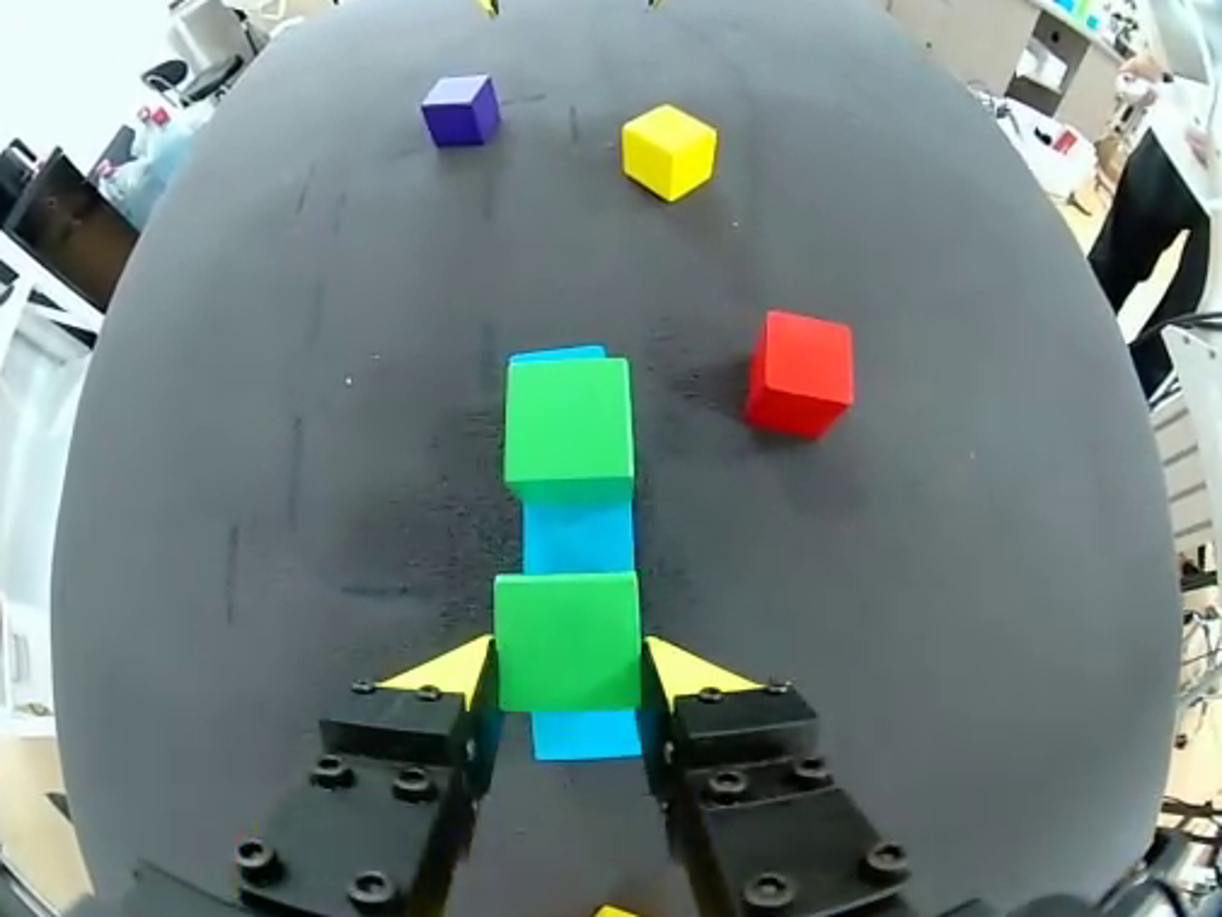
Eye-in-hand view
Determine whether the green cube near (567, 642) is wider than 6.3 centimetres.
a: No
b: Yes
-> a
